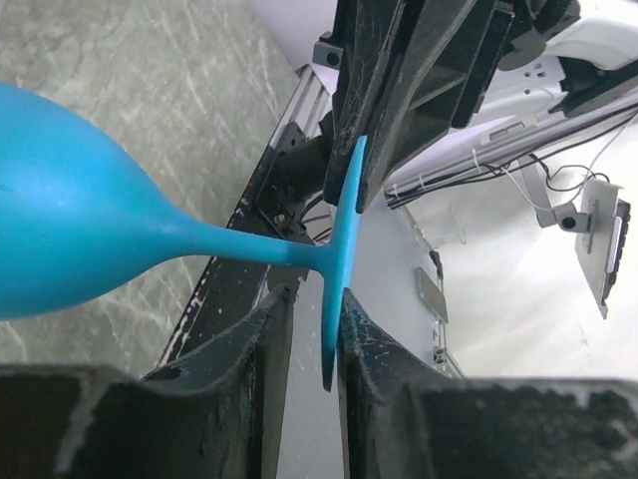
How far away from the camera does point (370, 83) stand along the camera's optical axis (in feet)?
0.433

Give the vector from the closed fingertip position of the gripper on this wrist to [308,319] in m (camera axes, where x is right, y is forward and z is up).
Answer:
(-0.009, 0.336, -0.072)

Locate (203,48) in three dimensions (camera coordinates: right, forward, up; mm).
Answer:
(-131, 495, 218)

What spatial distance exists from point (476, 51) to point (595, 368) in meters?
1.803

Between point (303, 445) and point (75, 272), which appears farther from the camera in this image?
point (303, 445)

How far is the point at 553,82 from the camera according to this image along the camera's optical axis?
0.437 metres

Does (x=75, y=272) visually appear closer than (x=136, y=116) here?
Yes

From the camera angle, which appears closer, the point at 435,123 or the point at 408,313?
the point at 435,123

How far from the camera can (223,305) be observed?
1.267 feet

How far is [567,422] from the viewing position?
3.2 cm

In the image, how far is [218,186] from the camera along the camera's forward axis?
43.7 cm

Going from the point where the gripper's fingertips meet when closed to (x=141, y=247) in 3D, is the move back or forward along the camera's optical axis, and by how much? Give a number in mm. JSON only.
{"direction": "back", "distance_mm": 21}

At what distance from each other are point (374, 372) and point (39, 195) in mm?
95

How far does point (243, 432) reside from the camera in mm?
75

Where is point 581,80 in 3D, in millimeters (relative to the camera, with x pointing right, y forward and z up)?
(271, 434, 164)

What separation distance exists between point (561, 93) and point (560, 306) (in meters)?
1.130

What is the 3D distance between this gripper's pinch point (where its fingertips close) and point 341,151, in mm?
49

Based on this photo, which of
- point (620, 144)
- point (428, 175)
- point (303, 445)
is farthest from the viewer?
point (620, 144)

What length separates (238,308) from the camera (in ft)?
1.311

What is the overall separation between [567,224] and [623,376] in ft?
3.872

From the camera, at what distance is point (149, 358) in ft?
1.013

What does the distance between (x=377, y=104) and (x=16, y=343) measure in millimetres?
240

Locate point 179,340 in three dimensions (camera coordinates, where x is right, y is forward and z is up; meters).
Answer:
(-0.108, 0.336, -0.079)

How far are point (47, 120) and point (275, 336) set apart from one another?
3.41 inches

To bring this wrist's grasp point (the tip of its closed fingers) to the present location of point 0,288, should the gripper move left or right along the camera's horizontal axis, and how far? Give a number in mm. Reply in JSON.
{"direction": "left", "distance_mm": 81}

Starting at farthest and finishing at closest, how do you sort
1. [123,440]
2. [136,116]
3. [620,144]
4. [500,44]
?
[620,144] > [136,116] > [500,44] > [123,440]

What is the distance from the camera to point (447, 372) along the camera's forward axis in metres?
0.785
